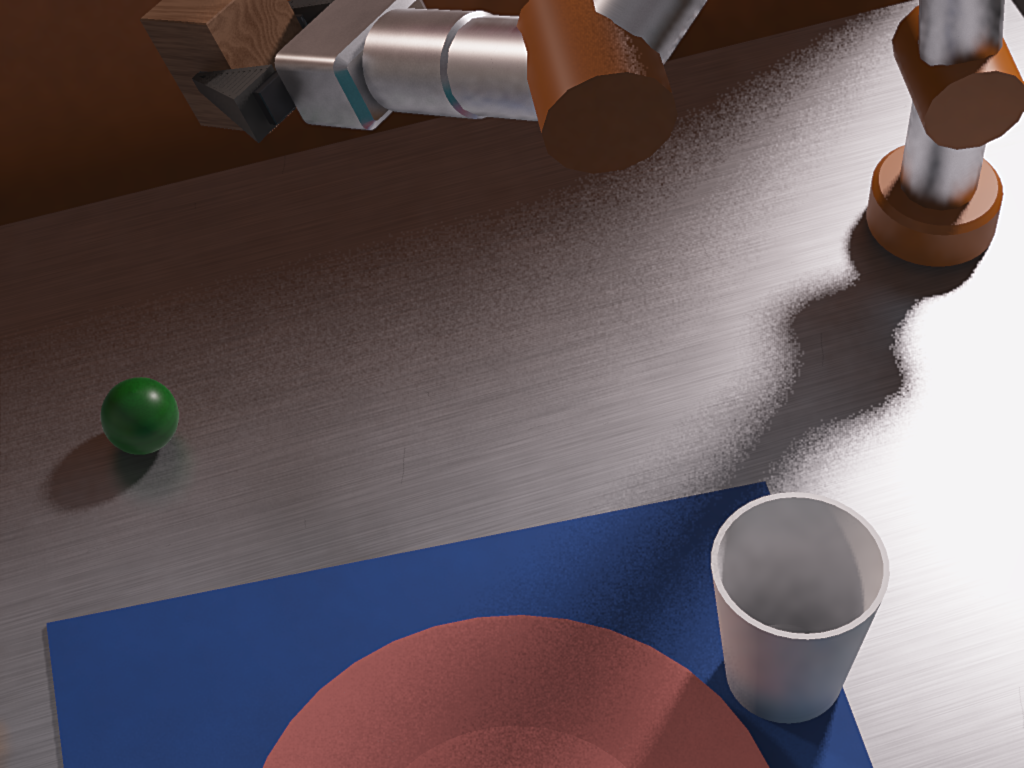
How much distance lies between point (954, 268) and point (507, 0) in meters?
0.328

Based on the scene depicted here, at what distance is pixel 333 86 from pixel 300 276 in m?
0.295

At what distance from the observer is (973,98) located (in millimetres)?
1247

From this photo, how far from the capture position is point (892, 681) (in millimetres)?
1169

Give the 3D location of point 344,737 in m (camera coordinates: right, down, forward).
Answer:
(-0.083, 0.176, 1.134)

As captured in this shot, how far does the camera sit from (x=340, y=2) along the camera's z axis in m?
1.106

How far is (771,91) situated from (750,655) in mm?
470

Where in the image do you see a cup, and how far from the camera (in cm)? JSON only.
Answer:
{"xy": [795, 589], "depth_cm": 116.5}

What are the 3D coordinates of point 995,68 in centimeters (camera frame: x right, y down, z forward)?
(26.2, -17.1, 123.4)

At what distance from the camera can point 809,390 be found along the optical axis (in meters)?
1.290

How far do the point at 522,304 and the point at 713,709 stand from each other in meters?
0.304

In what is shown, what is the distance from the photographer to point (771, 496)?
111.9 centimetres

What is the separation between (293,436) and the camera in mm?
1275

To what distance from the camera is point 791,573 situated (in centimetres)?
115.7

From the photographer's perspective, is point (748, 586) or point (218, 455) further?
point (218, 455)

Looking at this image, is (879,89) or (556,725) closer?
(556,725)

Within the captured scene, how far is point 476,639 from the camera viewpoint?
3.819 ft

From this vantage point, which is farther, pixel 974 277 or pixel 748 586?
pixel 974 277
